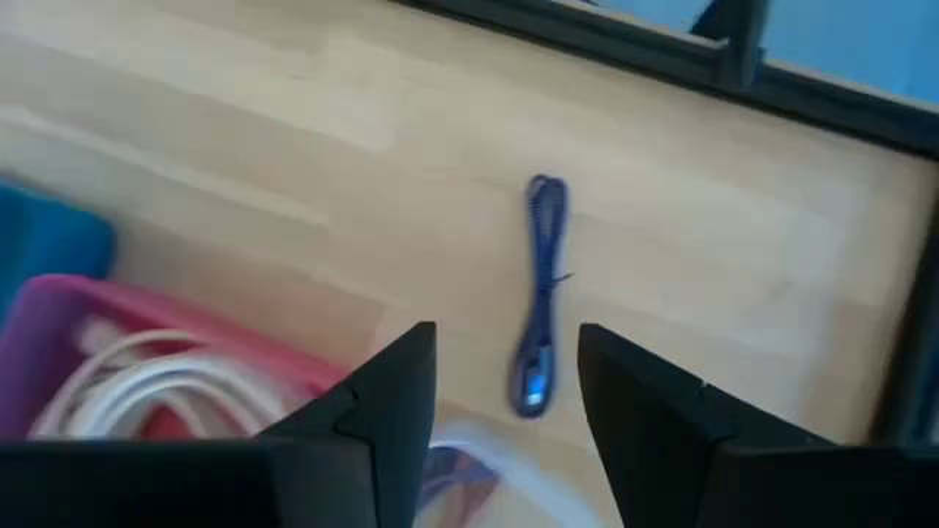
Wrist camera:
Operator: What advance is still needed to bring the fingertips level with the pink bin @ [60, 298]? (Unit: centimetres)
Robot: Around 14.8 centimetres to go.
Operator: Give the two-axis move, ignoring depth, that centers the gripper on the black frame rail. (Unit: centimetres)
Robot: Go 14.1 centimetres right and 6.7 centimetres up.
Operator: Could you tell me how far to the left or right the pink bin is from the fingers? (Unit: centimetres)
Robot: 24.3 centimetres left, more or less.
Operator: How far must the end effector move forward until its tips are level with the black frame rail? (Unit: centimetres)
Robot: 22.2 centimetres more.
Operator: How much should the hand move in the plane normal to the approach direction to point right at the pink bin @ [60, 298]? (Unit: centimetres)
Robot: Shift 24.3 centimetres left and 5.9 centimetres down.
